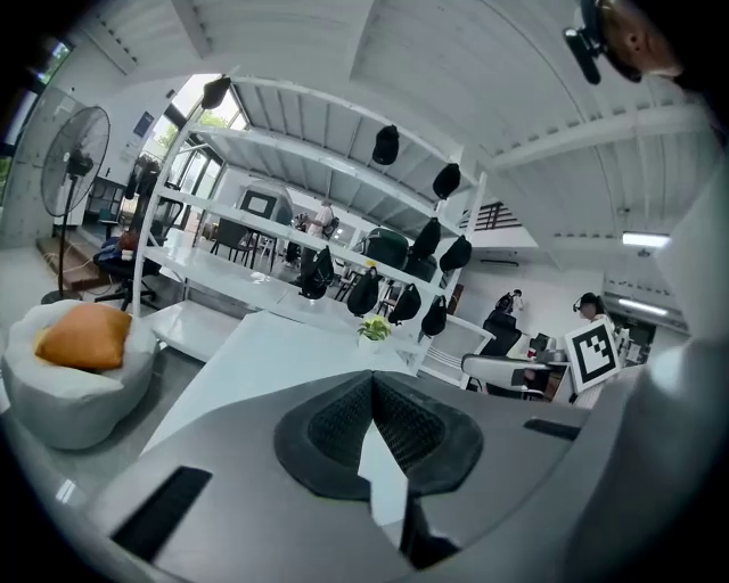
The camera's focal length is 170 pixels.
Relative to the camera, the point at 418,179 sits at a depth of 1.259 meters.
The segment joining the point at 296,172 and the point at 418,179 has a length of 0.952 meters.
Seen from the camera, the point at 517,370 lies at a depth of 0.147 meters.
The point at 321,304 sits 1.139 meters from the camera.
